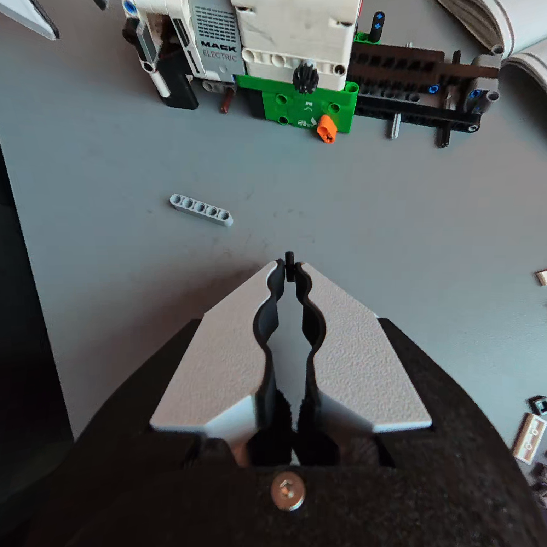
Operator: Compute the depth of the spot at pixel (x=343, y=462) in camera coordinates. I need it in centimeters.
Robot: That's 5.3 centimeters.
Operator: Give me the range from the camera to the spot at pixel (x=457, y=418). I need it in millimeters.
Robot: Roughly 60 millimeters from the viewpoint.
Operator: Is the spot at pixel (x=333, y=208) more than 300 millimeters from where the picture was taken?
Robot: No.
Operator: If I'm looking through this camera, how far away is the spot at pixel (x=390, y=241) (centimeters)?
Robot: It's 17.0 centimeters away.
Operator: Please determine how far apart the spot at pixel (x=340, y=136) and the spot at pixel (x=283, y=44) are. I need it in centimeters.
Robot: Looks like 6.4 centimeters.
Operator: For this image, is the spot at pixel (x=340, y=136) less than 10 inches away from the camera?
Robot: Yes.
